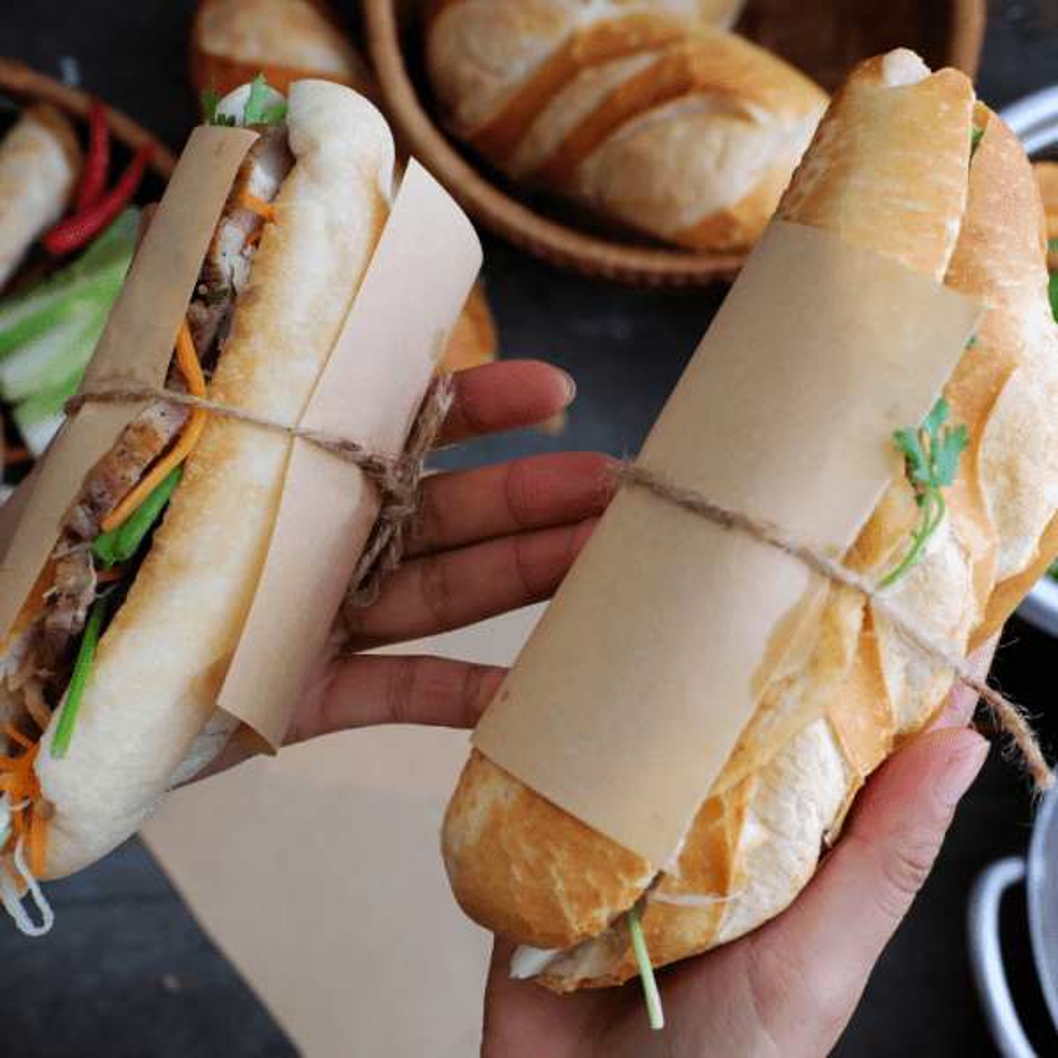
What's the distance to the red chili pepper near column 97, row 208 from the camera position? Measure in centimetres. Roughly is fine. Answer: approx. 44 cm
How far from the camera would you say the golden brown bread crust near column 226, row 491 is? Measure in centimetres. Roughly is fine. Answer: approx. 28 cm
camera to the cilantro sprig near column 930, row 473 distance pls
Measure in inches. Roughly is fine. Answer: approx. 9 in
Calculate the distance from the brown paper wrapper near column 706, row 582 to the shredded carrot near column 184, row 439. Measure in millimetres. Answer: approx. 132 mm
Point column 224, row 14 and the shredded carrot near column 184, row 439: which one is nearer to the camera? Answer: the shredded carrot near column 184, row 439
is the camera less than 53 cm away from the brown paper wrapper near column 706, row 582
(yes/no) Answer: yes
